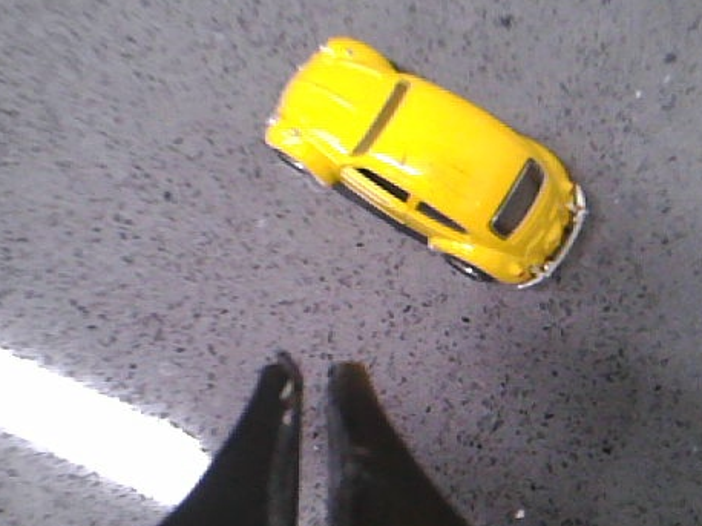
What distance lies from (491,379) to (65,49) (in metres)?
0.19

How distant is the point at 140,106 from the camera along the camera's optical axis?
270mm

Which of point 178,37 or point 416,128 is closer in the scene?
point 416,128

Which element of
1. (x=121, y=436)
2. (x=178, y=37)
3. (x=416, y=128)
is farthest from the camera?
(x=178, y=37)

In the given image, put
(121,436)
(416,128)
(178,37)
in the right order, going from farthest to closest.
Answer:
(178,37)
(121,436)
(416,128)

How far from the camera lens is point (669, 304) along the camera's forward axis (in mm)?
262

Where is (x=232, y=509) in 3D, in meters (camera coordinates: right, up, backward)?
(-0.012, -0.025, -0.077)

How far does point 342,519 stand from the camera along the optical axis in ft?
0.30

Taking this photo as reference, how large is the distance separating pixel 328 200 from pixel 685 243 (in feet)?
0.40

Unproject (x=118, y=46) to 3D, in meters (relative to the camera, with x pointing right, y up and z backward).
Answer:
(-0.087, 0.081, -0.273)

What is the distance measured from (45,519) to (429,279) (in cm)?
15.1

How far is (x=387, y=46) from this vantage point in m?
0.28

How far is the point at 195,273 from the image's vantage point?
262 mm

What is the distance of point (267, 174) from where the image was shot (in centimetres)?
26.8

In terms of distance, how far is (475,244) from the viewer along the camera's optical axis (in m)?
0.24

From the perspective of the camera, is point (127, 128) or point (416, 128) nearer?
point (416, 128)

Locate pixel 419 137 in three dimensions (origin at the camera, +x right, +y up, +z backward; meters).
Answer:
(0.021, 0.039, -0.232)

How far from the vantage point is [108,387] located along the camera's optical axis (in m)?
0.26

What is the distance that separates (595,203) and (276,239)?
0.11 meters

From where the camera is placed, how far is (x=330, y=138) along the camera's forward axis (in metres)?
0.24

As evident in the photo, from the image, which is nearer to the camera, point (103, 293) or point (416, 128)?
point (416, 128)

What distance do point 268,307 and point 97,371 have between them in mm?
63

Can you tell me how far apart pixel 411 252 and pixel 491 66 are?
0.245 feet
